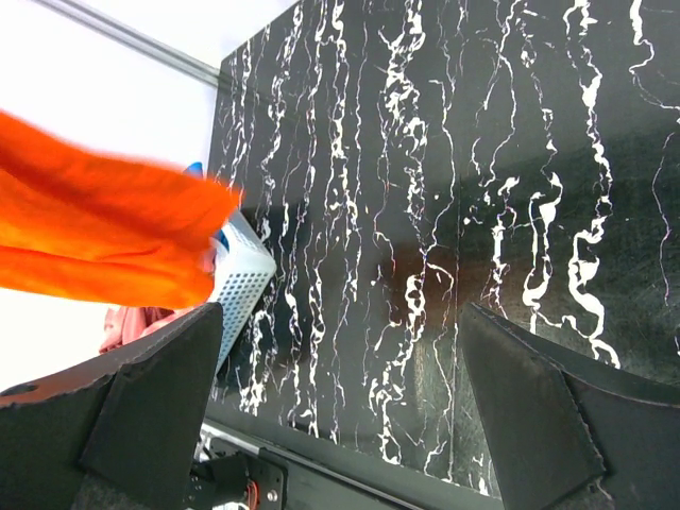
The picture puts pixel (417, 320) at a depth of 450 millimetres.
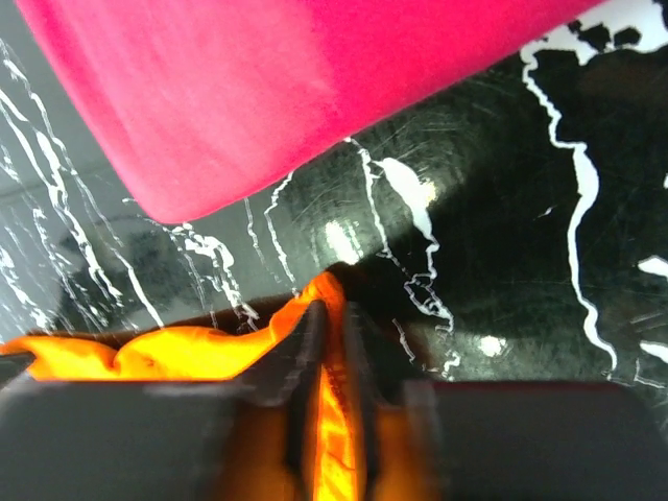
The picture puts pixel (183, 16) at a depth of 105 millimetres.
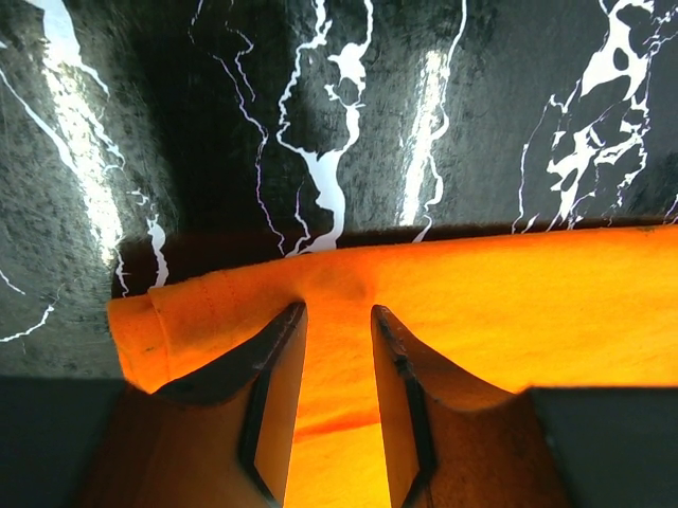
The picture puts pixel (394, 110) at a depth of 118 millimetres.
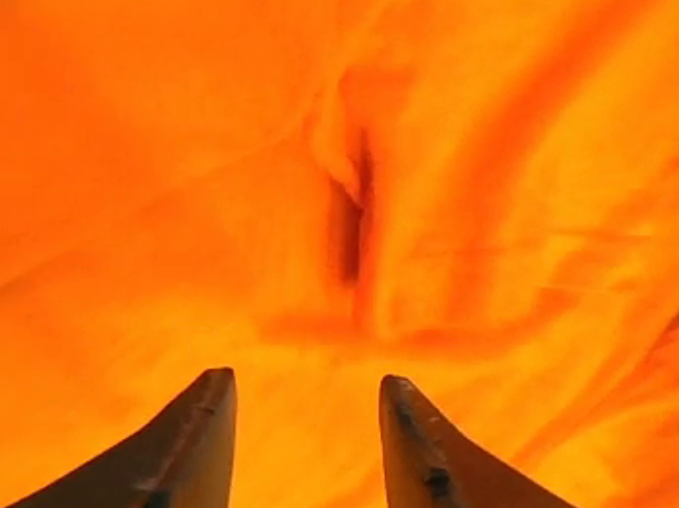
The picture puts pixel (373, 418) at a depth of 240 millimetres.
